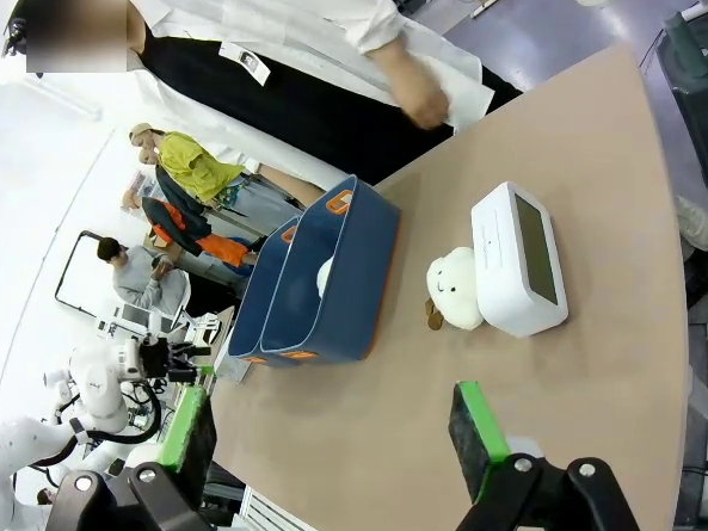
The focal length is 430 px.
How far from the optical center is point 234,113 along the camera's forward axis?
0.694 m

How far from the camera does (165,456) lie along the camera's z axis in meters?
0.098

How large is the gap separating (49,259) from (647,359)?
193.93 inches

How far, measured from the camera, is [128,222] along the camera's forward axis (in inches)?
175.23

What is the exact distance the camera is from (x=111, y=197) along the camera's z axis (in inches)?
171.55

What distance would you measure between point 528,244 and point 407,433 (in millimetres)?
251

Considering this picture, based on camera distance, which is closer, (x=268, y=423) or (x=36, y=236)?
(x=268, y=423)

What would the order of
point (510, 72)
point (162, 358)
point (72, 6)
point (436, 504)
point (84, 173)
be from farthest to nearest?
point (84, 173) → point (510, 72) → point (162, 358) → point (72, 6) → point (436, 504)

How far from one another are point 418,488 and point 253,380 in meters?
0.623

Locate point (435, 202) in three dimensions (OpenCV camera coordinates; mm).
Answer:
(115, -90, 602)

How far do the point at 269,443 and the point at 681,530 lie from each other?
941 mm

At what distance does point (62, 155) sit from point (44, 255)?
3.896ft

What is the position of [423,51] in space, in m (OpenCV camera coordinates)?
(0.106, -0.333, 0.610)

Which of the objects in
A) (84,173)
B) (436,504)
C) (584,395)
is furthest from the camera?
(84,173)

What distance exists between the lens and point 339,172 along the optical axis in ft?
2.634

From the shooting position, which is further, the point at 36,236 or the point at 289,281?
the point at 36,236

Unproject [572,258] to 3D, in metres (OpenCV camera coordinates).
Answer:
(0.202, -0.007, 0.365)

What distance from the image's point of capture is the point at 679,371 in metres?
0.238

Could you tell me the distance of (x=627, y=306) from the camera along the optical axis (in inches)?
11.70

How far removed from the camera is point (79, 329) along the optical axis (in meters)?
3.871

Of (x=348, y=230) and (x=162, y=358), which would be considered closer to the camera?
(x=348, y=230)

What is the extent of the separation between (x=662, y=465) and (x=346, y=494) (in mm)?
388

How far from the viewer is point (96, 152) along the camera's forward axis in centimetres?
430.7
